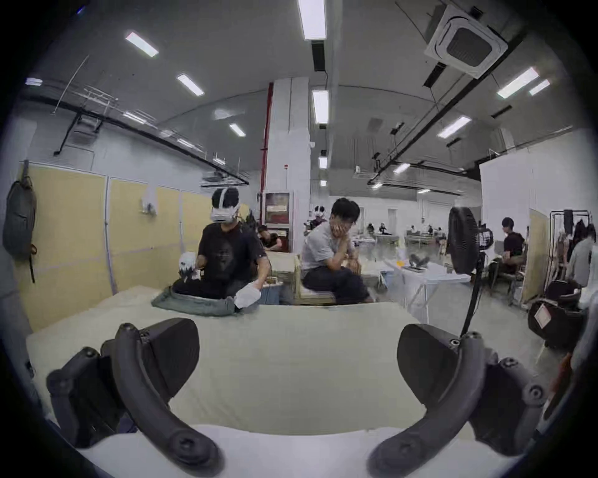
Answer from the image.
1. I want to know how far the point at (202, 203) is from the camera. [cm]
I'd say 212.7cm.
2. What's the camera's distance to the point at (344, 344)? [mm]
612mm from the camera.
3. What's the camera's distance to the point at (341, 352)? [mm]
About 567mm.
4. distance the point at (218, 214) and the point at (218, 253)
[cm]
Straight line: 27.5cm.
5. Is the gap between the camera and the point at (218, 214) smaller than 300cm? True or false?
True.
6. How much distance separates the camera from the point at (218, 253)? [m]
Close to 1.170m.
